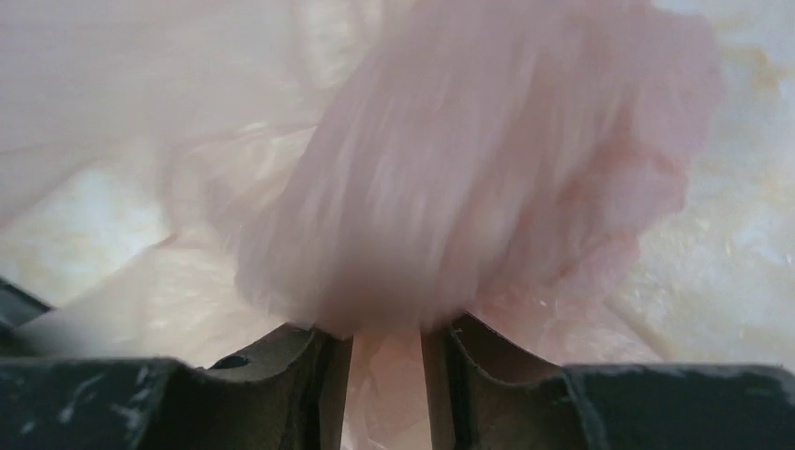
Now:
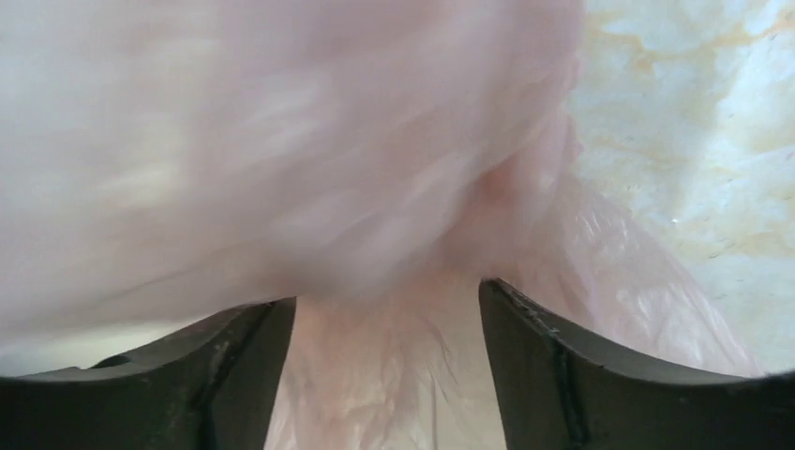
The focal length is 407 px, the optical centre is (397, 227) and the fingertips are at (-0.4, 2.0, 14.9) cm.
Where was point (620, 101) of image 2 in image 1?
[739, 121]
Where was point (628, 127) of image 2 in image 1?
[744, 152]
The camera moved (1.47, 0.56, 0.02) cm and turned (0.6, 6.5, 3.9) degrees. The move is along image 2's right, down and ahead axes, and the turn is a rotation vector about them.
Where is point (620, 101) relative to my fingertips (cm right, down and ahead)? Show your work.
Same point in image 1: (739, 121)
Lens distortion: small
Without the rotation = (739, 121) rotated by (-0.6, -6.5, -3.9) degrees = (659, 114)
Disparity in x = 659 - 620 = 39 px
Pixels from centre = 659 - 397 = 262 px
Depth = (focal length * move right - pixels from centre * move ahead) / disparity = (407 * 1.47 - 262 * 0.02) / 39 = (598.29 - 5.24) / 39 = 593.05 / 39 = 15.2 cm
Right of the camera = (x - centre x) * depth / focal length = (620 - 397) * 15.2 / 407 = 8.3 cm
Down from the camera = (y - centre y) * depth / focal length = (101 - 227) * 15.2 / 407 = -4.7 cm
Offset = (right, down, depth) - fingertips = (8.3, -4.7, 15.2) - (-0.4, 2.0, 14.9) = (8.7, -6.7, 0.3) cm
Between the fingers? no
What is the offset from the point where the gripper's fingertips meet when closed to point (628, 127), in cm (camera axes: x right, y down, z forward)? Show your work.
Same point in image 1: (744, 152)
Lens distortion: small
Without the rotation = (744, 152) rotated by (-0.6, -6.5, -3.9) degrees = (665, 142)
Disparity in x = 665 - 628 = 37 px
Pixels from centre = 665 - 397 = 268 px
Depth = (focal length * move right - pixels from centre * move ahead) / disparity = (407 * 1.47 - 268 * 0.02) / 37 = (598.29 - 5.36) / 37 = 592.93 / 37 = 16.0 cm
Right of the camera = (x - centre x) * depth / focal length = (628 - 397) * 16.0 / 407 = 9.1 cm
Down from the camera = (y - centre y) * depth / focal length = (127 - 227) * 16.0 / 407 = -3.9 cm
Offset = (right, down, depth) - fingertips = (9.1, -3.9, 16.0) - (-0.4, 2.0, 14.9) = (9.5, -5.9, 1.1) cm
Between the fingers? no
